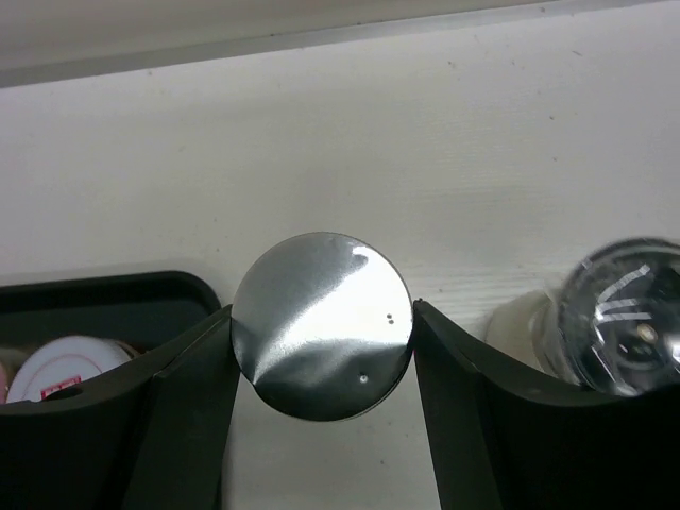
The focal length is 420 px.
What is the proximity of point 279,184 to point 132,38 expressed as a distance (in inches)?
7.85

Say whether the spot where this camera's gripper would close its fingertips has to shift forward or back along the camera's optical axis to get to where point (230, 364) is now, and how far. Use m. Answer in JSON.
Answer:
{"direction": "back", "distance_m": 0.020}

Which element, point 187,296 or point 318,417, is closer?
point 318,417

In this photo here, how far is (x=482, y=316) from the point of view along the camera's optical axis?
26.6cm

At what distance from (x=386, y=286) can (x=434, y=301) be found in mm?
155

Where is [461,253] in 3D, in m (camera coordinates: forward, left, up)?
(0.279, -0.080, 0.004)

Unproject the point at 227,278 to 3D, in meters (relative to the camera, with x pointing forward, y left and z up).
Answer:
(0.295, 0.080, -0.014)

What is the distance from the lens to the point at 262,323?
0.125 m

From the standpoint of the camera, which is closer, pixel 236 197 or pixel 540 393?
pixel 540 393

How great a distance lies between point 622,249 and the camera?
0.140 metres

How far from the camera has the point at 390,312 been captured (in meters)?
0.124

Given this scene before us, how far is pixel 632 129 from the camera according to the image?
11.25 inches

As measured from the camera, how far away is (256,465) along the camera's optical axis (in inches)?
10.27

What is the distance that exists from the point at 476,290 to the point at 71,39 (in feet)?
1.302

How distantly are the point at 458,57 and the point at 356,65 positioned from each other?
0.079 m

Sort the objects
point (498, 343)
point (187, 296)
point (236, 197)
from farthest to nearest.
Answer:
point (236, 197)
point (187, 296)
point (498, 343)

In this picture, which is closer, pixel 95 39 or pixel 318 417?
pixel 318 417

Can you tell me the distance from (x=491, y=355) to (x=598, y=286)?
68 millimetres

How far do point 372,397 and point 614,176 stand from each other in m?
0.256

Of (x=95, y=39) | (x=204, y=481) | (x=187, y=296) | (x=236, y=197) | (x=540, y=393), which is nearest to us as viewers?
(x=540, y=393)

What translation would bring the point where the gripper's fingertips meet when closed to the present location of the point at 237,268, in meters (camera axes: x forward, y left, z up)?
(0.147, 0.069, 0.013)

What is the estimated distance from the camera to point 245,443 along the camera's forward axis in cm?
26.5

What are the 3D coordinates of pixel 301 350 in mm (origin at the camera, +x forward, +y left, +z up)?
(122, 12, -27)

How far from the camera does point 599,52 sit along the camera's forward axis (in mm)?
304

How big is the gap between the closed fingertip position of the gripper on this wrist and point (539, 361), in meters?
0.102

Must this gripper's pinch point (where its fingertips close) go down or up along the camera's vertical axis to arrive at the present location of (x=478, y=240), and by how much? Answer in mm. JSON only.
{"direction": "up", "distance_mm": 31}

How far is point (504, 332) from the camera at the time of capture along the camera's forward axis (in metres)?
0.233
